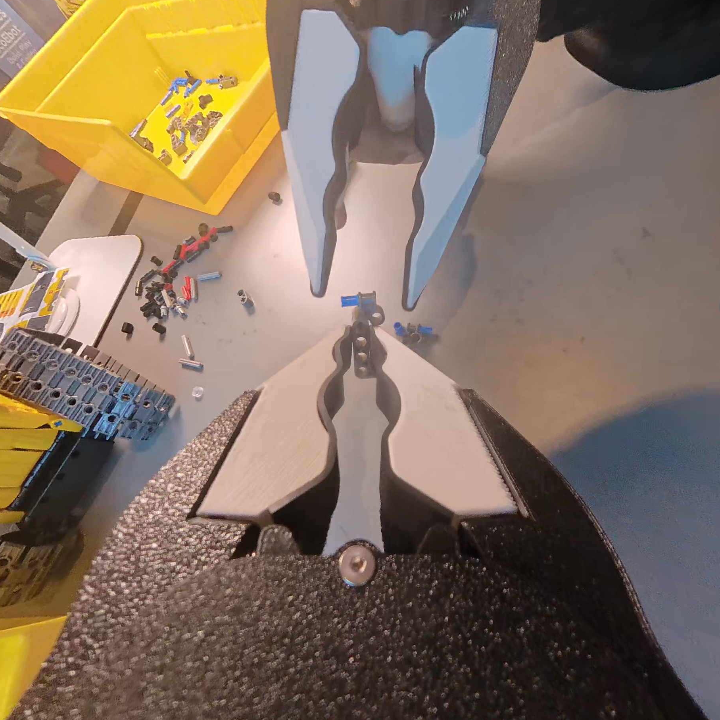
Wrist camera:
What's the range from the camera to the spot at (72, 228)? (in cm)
42.0 centimeters
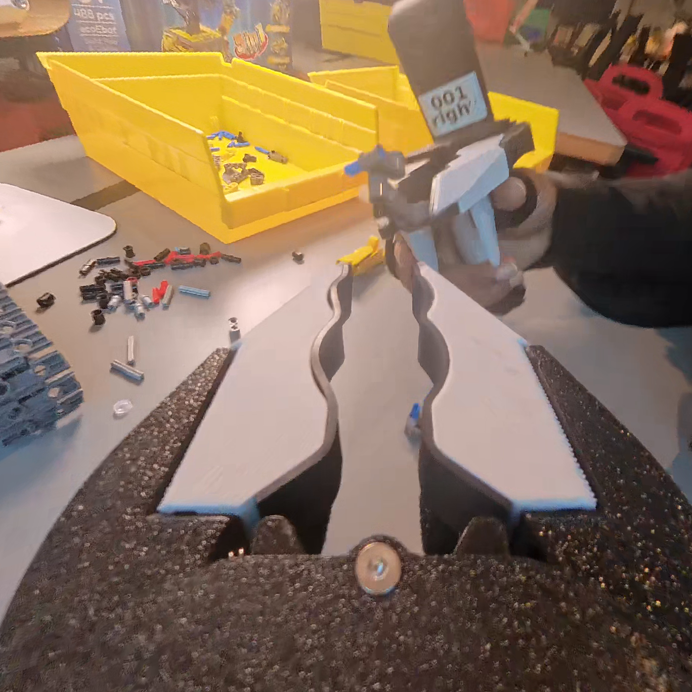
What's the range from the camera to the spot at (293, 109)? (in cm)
49.1 centimeters
